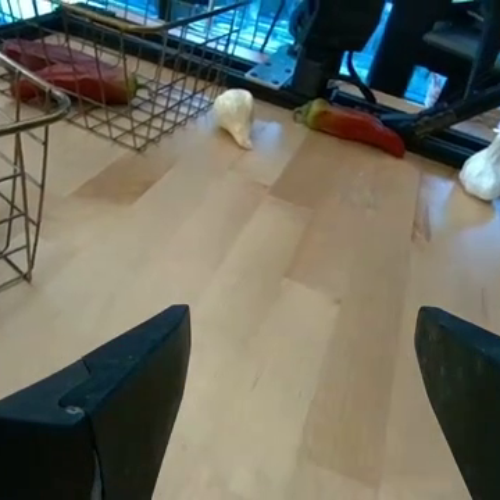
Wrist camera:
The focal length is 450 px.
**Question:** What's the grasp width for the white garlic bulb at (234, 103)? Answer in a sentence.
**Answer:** It's about 4.0 cm across.

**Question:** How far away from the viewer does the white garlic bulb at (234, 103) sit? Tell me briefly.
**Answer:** 49.0 cm from the camera.

